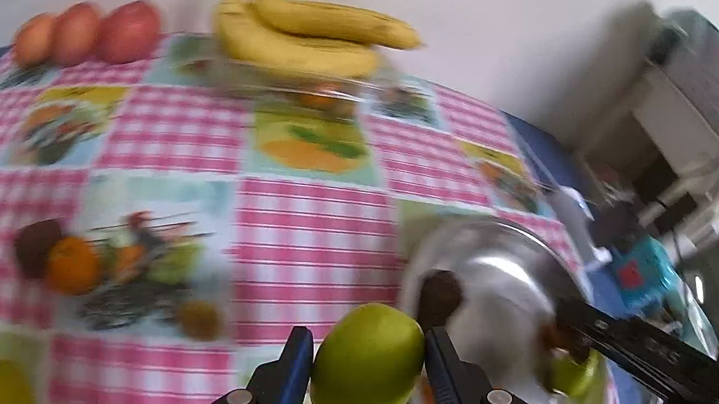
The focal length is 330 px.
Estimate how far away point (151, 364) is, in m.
0.15
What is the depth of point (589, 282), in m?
0.35
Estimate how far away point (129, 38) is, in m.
0.23
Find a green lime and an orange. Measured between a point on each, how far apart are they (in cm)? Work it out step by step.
Green lime: at (366, 370), depth: about 10.8 cm
Orange: at (83, 277), depth: about 13.8 cm
Offset across the image: about 16.2 cm
Depth offset = 13.8 - 10.8 = 3.0 cm
Total distance = sqrt(offset across the image^2 + depth offset^2) = sqrt(16.2^2 + 3.0^2) = 16.5 cm
